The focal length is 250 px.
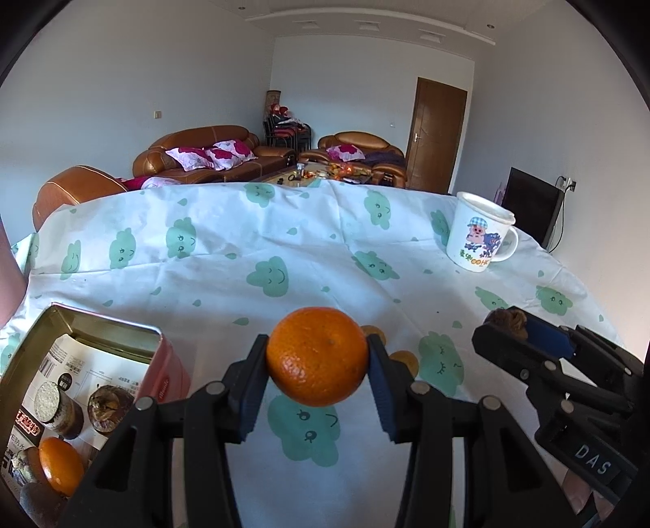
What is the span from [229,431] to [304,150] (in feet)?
14.081

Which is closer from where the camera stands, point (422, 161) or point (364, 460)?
point (364, 460)

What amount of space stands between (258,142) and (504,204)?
3.400 meters

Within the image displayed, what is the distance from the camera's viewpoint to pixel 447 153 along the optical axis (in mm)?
3438

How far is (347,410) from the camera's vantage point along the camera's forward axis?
5.79 inches

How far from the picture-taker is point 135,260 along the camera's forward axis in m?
0.252

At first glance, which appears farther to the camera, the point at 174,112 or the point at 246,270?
the point at 174,112

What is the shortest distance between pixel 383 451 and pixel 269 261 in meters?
0.223

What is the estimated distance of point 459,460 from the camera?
111 mm

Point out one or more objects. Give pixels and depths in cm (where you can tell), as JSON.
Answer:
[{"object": "orange mandarin", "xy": [317, 358], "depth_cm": 9.3}, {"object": "open tin box", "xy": [45, 337]}, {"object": "brown fruit", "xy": [110, 408]}]

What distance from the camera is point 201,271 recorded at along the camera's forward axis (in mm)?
251

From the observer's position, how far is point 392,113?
334.1cm

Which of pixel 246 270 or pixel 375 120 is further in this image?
pixel 375 120

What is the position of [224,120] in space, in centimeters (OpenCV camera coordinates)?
(-133.3, -225.7, 284.7)

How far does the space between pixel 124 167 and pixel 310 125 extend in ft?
10.276

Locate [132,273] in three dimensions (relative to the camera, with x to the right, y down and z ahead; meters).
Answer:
(-0.219, -0.005, 0.234)

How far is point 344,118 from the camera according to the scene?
11.717 ft

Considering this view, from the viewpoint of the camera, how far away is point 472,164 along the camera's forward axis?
299.2 cm
